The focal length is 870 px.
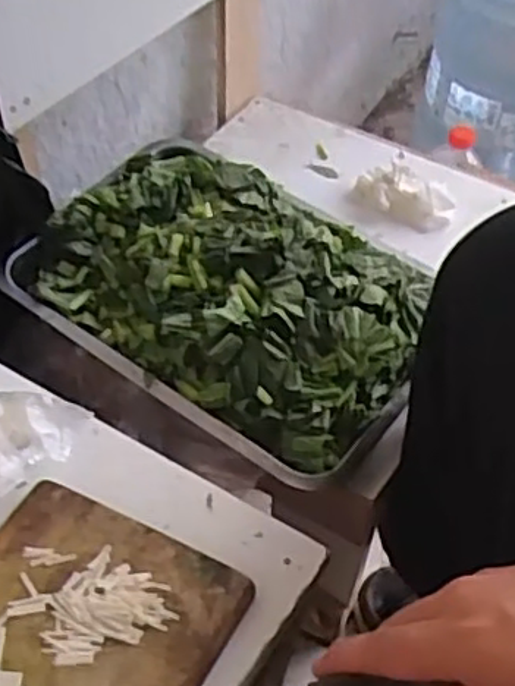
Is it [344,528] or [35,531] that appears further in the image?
[344,528]

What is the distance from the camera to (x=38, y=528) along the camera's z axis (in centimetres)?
50.8

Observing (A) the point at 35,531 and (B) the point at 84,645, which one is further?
(A) the point at 35,531

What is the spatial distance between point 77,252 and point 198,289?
0.12m

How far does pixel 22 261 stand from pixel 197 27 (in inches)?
12.95

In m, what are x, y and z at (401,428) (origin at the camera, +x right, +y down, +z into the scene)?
(0.110, 0.067, 0.670)

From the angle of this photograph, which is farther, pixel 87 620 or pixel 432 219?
pixel 432 219

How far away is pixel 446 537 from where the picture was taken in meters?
0.72

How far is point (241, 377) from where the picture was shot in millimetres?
651

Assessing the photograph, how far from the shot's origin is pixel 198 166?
0.78 m

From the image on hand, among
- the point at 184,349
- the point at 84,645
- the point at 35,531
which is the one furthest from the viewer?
the point at 184,349

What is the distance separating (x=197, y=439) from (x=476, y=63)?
0.68 metres

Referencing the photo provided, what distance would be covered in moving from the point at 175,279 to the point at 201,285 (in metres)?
0.02

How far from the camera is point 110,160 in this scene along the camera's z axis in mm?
873

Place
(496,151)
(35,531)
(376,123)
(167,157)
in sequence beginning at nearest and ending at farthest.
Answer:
1. (35,531)
2. (167,157)
3. (496,151)
4. (376,123)

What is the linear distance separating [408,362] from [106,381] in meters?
0.24

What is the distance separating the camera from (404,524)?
0.72 m

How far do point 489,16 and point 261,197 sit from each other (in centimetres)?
50.6

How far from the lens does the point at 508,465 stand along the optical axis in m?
0.68

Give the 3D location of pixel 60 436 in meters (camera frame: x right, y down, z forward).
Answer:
(-0.125, 0.059, 0.544)

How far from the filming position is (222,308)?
2.166ft

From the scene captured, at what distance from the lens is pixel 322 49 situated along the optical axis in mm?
1181

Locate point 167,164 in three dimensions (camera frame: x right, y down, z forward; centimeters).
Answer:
(-7.9, -15.4, 78.3)
